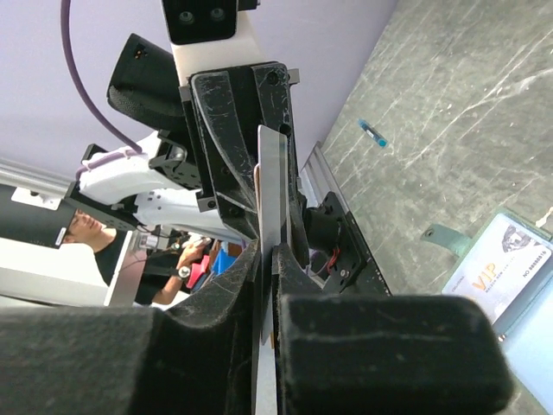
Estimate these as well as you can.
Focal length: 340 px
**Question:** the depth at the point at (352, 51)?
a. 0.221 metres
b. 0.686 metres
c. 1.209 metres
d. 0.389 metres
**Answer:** b

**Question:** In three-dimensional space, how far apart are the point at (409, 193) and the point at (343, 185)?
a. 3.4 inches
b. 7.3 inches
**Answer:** b

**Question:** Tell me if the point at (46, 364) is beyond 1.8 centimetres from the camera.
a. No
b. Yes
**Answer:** b

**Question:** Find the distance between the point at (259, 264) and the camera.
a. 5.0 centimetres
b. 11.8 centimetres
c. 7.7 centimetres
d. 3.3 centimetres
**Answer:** b

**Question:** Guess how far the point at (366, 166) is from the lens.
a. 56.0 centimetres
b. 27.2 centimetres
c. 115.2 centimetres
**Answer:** a

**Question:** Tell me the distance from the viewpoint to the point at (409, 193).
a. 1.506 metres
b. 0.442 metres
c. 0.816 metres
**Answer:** b

